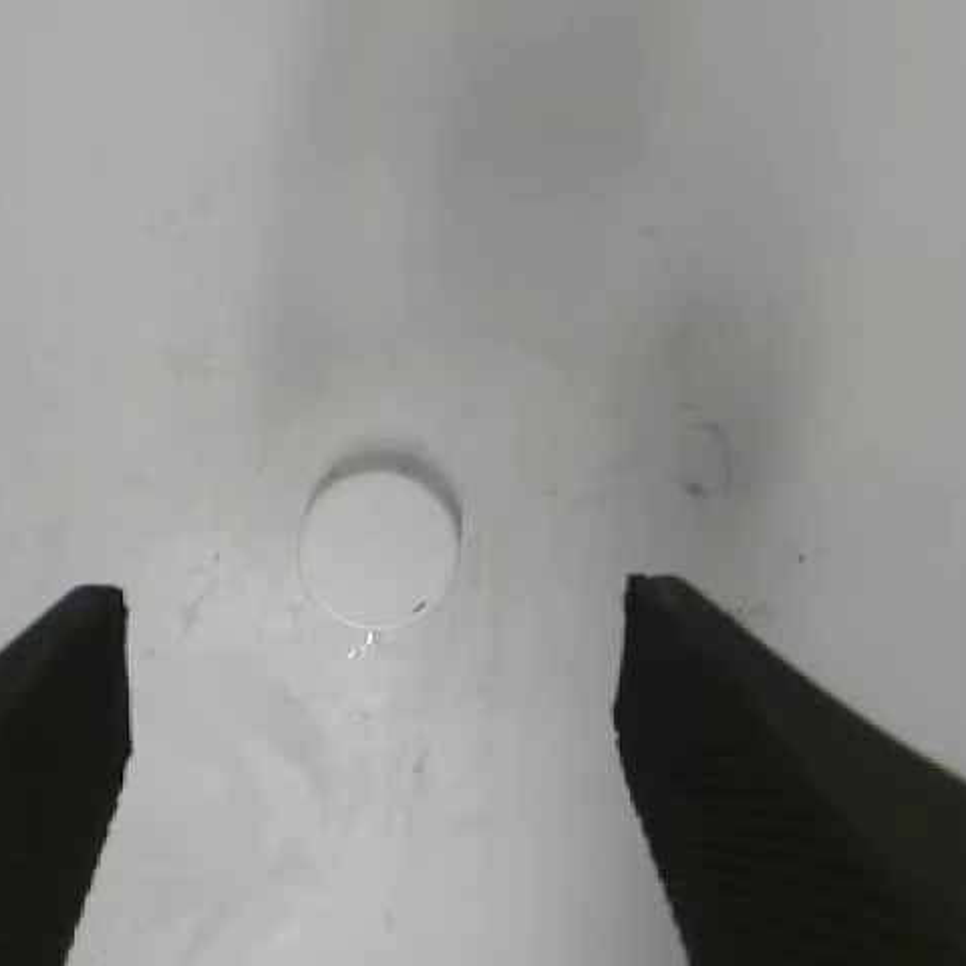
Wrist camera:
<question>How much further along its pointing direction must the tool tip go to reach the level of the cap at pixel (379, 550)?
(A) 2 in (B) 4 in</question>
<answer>B</answer>
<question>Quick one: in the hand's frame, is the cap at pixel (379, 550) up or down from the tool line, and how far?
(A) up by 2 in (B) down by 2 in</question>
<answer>B</answer>
